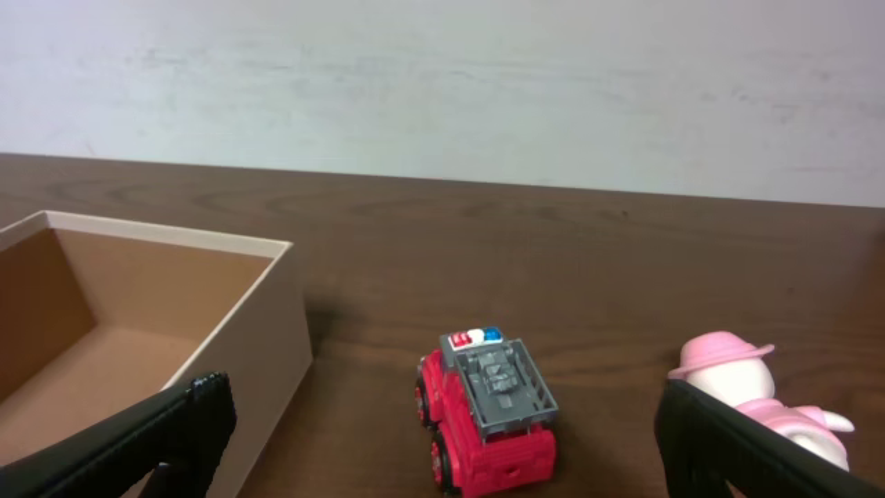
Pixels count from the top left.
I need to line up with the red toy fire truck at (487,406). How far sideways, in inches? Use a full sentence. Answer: The off-center distance of the red toy fire truck at (487,406) from the gripper centerline is 0.9 inches to the right.
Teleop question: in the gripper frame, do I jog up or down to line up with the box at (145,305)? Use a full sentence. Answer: In the gripper's own frame, the vertical direction toward the box at (145,305) is down.
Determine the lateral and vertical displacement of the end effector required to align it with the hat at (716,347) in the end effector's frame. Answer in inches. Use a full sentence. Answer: The in-plane displacement from the gripper axis to the hat at (716,347) amounts to 7.0 inches to the right and 4.2 inches down.
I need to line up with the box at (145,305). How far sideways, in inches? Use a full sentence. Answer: The off-center distance of the box at (145,305) from the gripper centerline is 8.7 inches to the left.
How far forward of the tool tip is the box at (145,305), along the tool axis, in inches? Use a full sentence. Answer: The fingertips would draw level with the box at (145,305) after a forward move of 8.4 inches.
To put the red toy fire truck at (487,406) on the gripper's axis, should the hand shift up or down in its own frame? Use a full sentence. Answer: For pointing at the red toy fire truck at (487,406), the required vertical shift in the gripper's frame is down.
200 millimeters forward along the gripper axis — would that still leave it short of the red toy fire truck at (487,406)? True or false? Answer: false
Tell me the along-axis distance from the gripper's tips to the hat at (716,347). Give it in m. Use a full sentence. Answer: Measured along the approach axis, the fingertips are short of the hat at (716,347) by 0.164 meters.
